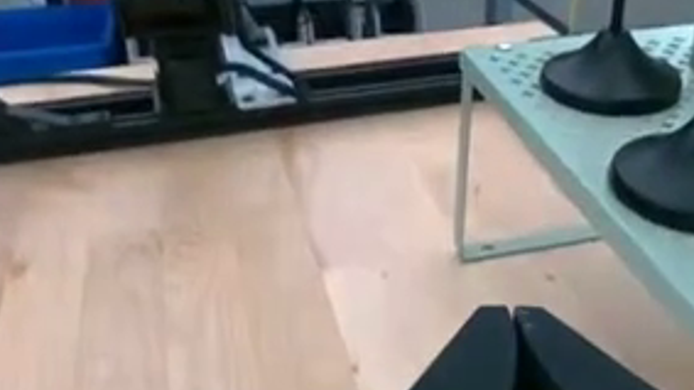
### Measure the spot at (x=38, y=1) to the spot at (x=253, y=202), straight line. (in meters)
2.43

### Measure the spot at (x=641, y=13) to the spot at (x=266, y=67), straight line. (in meters)
2.92

### Measure the spot at (x=621, y=126) to the spot at (x=50, y=1), straight line. (in meters)
2.59

### How do the spot at (x=641, y=13) and the spot at (x=378, y=23) compare, which is closer to the camera?
spot at (x=378, y=23)

### depth from camera for the spot at (x=38, y=1)
(in meters)
2.72

### In terms of distance to the camera, which is greater: the spot at (x=50, y=1) or the spot at (x=266, y=67)?
spot at (x=50, y=1)

